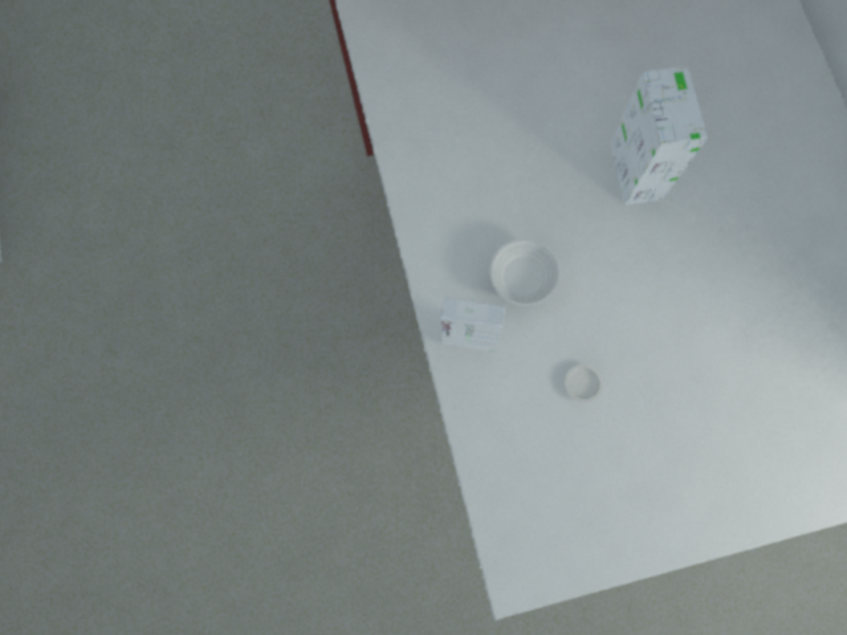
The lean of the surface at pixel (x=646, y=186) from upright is 0°.
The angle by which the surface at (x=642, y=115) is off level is 90°.
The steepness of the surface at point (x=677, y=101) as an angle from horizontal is 0°.
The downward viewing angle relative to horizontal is 76°.
